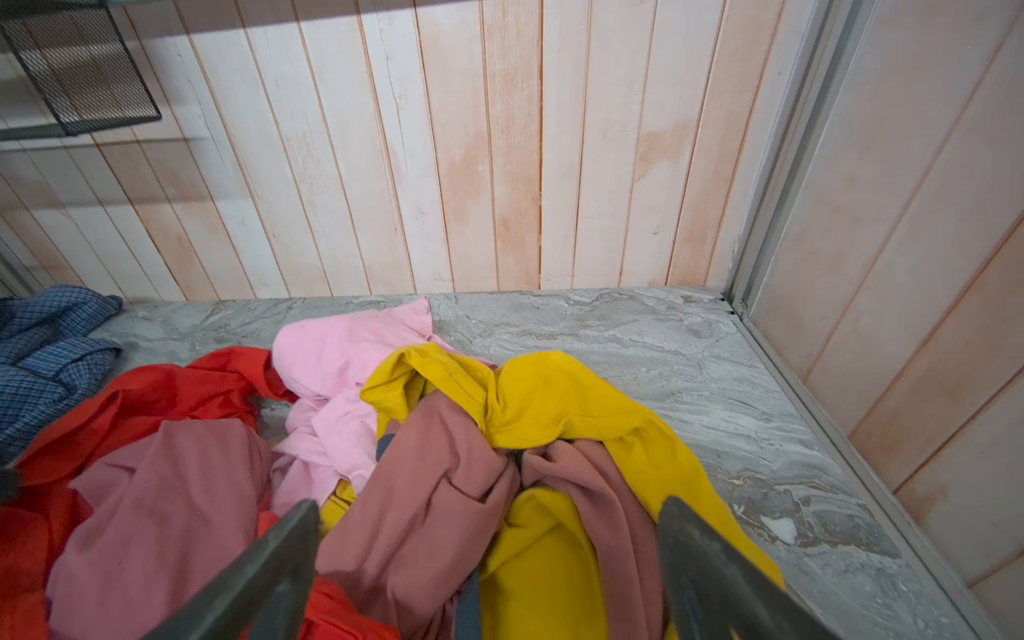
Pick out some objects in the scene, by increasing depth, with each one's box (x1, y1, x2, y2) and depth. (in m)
1. dusty pink cloth: [522, 439, 668, 640]; 0.189 m
2. dusty pink cloth: [316, 391, 519, 640]; 0.235 m
3. dusty pink cloth: [46, 419, 270, 640]; 0.241 m
4. yellow cloth: [361, 343, 784, 640]; 0.266 m
5. dusty pink cloth: [272, 298, 455, 515]; 0.344 m

